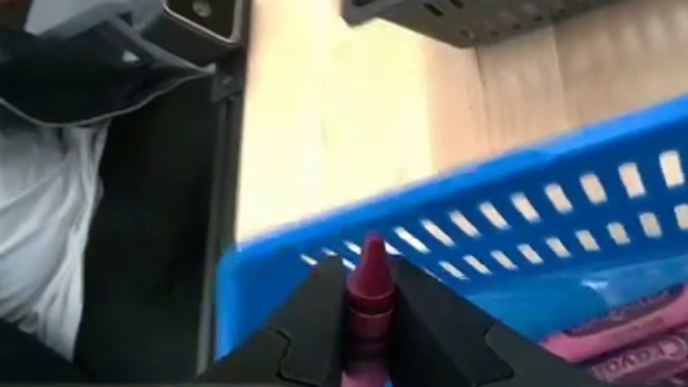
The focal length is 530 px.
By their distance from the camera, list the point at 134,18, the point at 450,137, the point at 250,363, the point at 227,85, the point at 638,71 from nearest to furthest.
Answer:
the point at 250,363
the point at 638,71
the point at 450,137
the point at 134,18
the point at 227,85

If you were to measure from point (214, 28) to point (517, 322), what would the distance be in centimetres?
19.3

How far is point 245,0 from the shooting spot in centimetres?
27.6

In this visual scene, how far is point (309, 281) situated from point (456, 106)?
11.3cm

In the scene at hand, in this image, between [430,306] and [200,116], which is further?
[200,116]

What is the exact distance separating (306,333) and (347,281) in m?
0.023

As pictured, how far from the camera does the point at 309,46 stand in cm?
24.1

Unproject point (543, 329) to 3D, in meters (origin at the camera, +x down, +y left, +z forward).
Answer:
(0.036, -0.053, 0.145)

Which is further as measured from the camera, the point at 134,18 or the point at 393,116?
the point at 134,18

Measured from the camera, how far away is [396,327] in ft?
0.305

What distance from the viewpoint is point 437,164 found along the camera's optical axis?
18.4 cm

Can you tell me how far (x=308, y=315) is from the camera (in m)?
0.077

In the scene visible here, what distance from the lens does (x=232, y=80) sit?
269 millimetres

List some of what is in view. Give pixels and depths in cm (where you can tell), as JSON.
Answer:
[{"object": "blue basket", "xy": [515, 219]}, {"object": "maroon crayon", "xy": [363, 335], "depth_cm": 9.0}]

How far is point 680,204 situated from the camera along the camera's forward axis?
119 mm

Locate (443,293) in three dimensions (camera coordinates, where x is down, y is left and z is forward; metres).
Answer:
(0.016, -0.016, 0.087)

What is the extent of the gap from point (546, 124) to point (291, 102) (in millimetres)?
116

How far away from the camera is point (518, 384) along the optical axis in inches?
2.36
